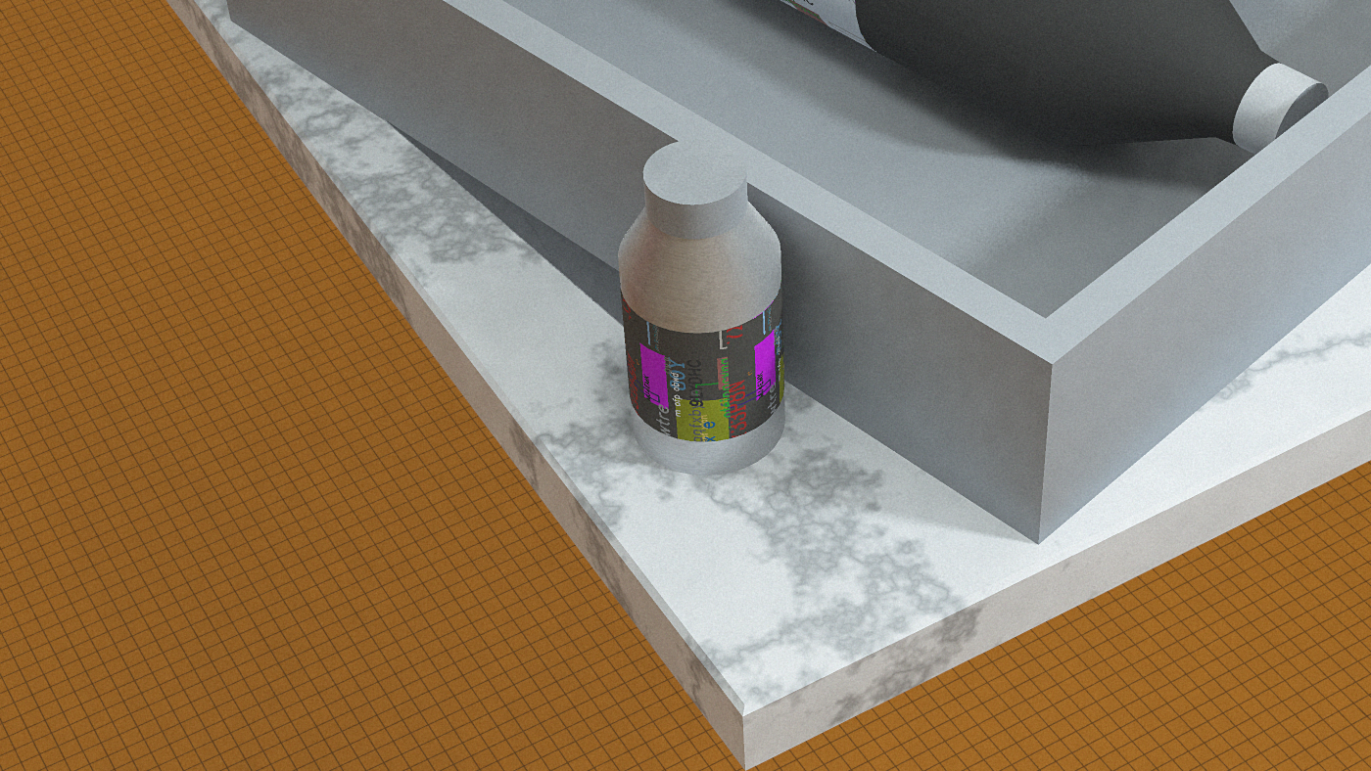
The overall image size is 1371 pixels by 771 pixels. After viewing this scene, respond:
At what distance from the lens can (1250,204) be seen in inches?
29.36

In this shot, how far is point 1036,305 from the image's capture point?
0.825 m

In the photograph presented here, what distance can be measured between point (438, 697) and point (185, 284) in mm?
516

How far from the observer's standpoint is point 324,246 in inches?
84.47

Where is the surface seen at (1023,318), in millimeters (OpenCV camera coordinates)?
(96, -19, 715)

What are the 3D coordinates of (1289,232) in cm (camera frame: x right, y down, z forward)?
(18.7, -4.7, 77.5)

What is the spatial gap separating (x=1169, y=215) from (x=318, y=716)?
1.057 metres

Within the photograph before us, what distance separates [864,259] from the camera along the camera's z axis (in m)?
0.741

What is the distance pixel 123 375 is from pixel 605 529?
1347 mm

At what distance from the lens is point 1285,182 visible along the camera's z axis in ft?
2.476

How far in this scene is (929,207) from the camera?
0.863 meters

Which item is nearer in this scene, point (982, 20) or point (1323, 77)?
point (982, 20)

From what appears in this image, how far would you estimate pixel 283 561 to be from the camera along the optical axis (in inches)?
74.23

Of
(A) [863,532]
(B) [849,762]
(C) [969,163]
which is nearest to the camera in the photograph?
(A) [863,532]

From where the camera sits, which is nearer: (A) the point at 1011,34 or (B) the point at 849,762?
(A) the point at 1011,34

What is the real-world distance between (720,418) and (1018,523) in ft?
0.313

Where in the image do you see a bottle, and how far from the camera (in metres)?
(702, 314), 0.733 metres

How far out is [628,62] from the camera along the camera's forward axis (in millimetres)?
930
